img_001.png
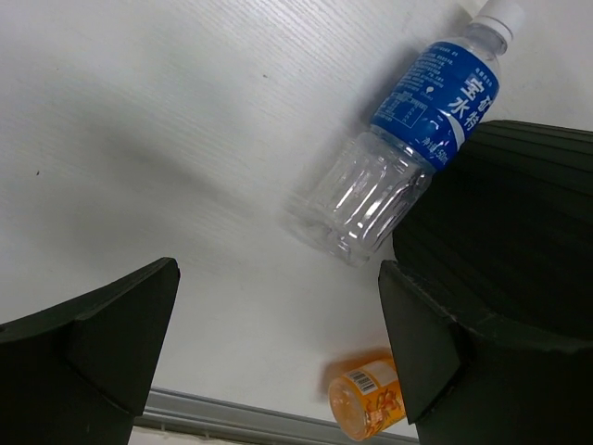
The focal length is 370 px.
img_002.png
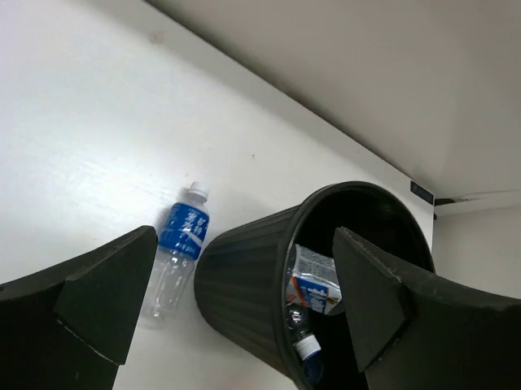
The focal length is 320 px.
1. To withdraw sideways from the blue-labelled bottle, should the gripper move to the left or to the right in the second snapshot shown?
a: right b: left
a
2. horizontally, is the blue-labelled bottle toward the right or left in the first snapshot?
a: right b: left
a
